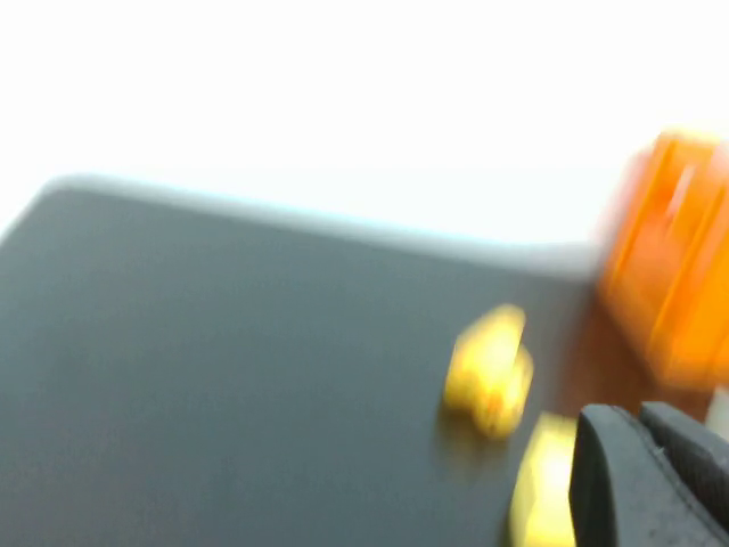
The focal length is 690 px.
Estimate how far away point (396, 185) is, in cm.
58.8
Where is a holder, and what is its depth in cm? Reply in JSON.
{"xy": [678, 274], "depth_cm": 48.3}
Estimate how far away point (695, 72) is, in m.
0.553
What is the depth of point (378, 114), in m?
0.561
